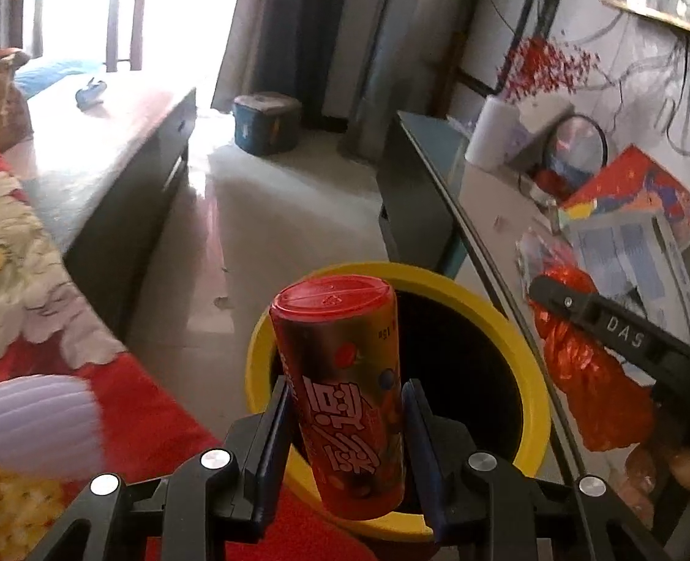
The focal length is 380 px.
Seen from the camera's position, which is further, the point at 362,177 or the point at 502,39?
the point at 362,177

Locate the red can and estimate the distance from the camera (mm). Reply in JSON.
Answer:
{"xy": [347, 403], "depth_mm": 93}

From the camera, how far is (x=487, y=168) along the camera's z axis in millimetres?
935

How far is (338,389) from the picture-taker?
3.63 inches

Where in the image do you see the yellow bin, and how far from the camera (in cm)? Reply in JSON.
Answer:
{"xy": [529, 377], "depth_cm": 32.3}

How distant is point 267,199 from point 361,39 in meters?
1.05

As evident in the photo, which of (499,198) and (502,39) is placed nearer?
(499,198)

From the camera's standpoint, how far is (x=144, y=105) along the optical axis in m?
0.93

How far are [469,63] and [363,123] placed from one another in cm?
60.3

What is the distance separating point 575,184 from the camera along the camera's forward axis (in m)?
0.82

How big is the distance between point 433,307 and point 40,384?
1.188ft

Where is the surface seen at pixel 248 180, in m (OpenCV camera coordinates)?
(-0.408, -0.425, 1.519)

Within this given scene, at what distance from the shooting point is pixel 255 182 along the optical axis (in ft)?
4.96

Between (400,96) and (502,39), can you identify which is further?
(400,96)

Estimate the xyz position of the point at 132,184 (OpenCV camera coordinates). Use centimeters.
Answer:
(-48.0, -22.2, 73.6)

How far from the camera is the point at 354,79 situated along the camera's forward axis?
6.051 feet

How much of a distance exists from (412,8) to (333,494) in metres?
1.75

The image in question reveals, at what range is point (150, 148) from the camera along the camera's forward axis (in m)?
0.83

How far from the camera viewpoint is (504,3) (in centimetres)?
116.5
